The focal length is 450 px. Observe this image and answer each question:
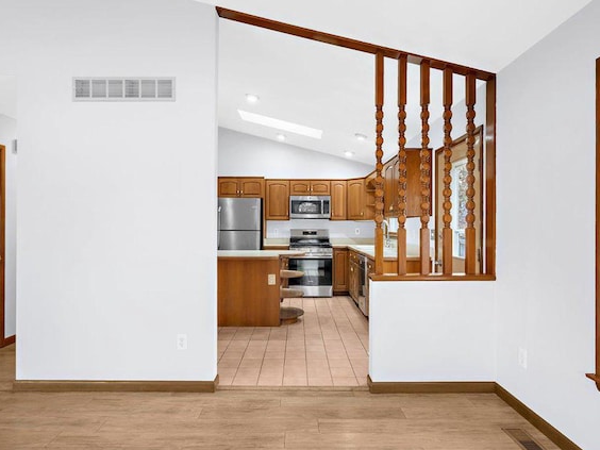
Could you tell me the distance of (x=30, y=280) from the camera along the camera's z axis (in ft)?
10.4

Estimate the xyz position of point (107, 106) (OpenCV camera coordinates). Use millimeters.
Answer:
(-1348, -828, 3180)

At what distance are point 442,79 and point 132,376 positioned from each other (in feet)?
10.6

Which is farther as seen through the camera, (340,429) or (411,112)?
(411,112)

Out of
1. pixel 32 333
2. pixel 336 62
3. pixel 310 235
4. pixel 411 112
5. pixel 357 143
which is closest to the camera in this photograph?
pixel 32 333

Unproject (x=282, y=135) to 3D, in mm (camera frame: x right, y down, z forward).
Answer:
(-292, -1480, 7533)

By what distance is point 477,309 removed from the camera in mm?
3176

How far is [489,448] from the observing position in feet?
7.82

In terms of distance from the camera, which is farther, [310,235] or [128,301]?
[310,235]

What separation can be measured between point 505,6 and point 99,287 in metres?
3.04

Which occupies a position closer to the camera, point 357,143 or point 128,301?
point 128,301

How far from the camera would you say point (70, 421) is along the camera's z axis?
2682 mm

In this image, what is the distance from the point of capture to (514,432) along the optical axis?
101 inches

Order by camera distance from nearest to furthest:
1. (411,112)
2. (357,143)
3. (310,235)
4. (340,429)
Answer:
(340,429)
(411,112)
(357,143)
(310,235)

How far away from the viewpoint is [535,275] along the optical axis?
8.75 feet

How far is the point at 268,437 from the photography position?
2502 millimetres

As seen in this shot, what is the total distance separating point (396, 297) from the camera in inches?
125

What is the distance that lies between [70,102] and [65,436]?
7.11 feet

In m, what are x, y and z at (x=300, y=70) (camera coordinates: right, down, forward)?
(0.00, -1.43, 4.23)

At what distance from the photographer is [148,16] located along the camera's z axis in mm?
3189

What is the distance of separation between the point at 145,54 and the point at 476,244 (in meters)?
2.79

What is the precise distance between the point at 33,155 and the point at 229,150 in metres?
4.91

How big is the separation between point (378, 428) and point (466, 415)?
605mm
